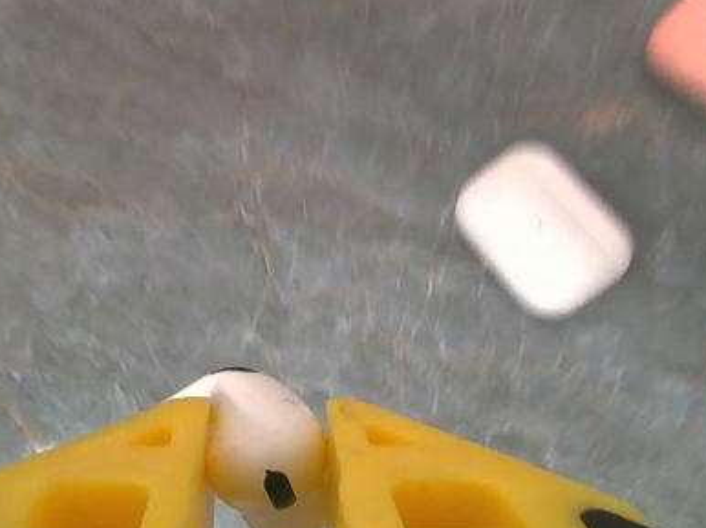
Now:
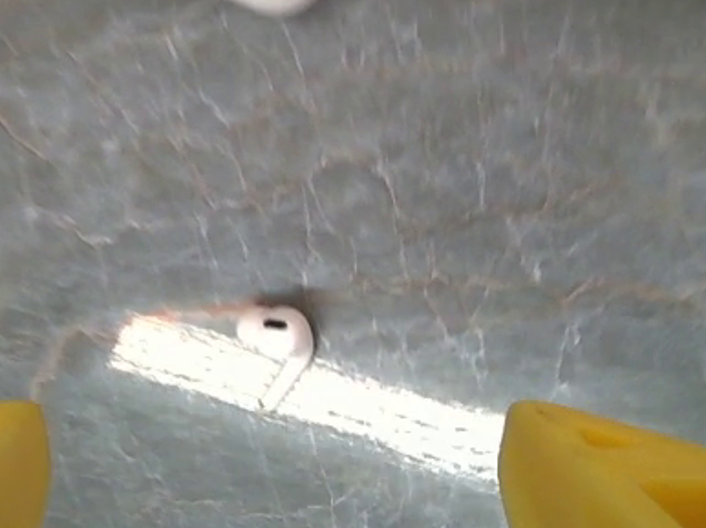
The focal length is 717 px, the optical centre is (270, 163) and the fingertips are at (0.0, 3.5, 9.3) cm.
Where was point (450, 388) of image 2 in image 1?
out of view
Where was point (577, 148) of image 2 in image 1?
out of view
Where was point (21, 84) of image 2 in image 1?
[297, 242]
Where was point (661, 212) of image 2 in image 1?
out of view
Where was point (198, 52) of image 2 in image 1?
[449, 298]
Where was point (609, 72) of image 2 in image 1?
out of view
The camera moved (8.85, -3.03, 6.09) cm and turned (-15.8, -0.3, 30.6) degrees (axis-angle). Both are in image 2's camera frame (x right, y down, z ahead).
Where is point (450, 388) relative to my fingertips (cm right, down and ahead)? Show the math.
In image 1: out of view, so can't triangulate
Depth by eye ~ 19.7 cm
Right of the camera = (x - centre x) * depth / focal length = (450 - 270) * 19.7 / 717 = 4.9 cm
Down from the camera = (y - centre y) * depth / focal length = (388 - 163) * 19.7 / 717 = 6.2 cm
From the fingertips = (right, down, depth) - fingertips = (4.9, 6.2, 19.7) - (0.0, 3.5, 9.3) = (4.9, 2.7, 10.4) cm
Between the fingers? no
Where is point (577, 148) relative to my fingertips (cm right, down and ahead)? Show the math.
In image 1: out of view, so can't triangulate
Depth by eye ~ 18.0 cm
Right of the camera = (x - centre x) * depth / focal length = (577 - 270) * 18.0 / 717 = 7.7 cm
Down from the camera = (y - centre y) * depth / focal length = (148 - 163) * 18.0 / 717 = -0.4 cm
From the fingertips = (right, down, depth) - fingertips = (7.7, -0.4, 18.0) - (0.0, 3.5, 9.3) = (7.7, -3.9, 8.7) cm
Between the fingers? no
